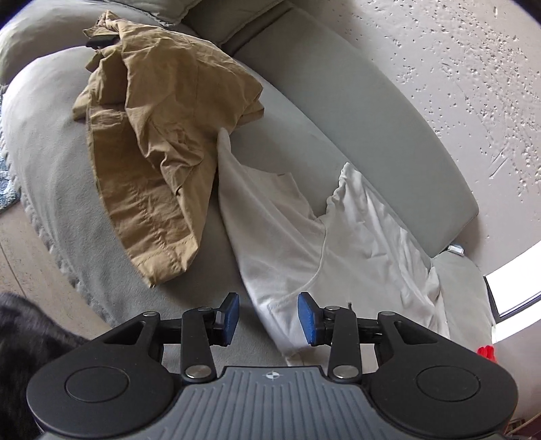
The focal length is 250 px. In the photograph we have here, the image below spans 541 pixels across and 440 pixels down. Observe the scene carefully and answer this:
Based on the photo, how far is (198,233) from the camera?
152 mm

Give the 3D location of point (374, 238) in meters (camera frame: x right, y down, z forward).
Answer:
(0.175, 0.002, 0.415)

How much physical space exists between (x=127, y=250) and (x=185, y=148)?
3.17 inches

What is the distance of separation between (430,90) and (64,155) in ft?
2.910

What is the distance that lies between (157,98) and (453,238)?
81.5cm

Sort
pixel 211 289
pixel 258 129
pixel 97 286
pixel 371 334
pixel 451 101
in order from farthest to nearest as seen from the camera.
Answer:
pixel 451 101 > pixel 258 129 > pixel 211 289 > pixel 97 286 > pixel 371 334

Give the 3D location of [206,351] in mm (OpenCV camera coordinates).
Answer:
(-20, 34, 68)

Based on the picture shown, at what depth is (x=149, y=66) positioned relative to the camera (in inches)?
5.47

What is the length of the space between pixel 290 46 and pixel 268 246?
0.671 meters

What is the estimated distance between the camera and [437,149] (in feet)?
1.900

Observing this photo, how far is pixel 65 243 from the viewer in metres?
0.127

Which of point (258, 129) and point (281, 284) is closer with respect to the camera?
point (281, 284)

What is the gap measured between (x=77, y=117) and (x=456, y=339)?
699mm

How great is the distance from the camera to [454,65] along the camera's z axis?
493mm

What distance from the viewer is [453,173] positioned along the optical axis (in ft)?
1.927

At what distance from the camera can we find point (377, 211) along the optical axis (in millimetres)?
506

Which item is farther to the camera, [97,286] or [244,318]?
[244,318]

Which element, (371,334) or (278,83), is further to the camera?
(278,83)

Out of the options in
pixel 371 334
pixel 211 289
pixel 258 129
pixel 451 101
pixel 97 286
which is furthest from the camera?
pixel 451 101

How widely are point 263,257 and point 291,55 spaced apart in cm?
66.0

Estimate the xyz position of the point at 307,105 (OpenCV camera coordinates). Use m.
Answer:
(0.092, -0.357, 0.613)

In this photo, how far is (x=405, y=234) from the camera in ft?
1.772

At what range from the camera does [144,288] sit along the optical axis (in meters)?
0.144
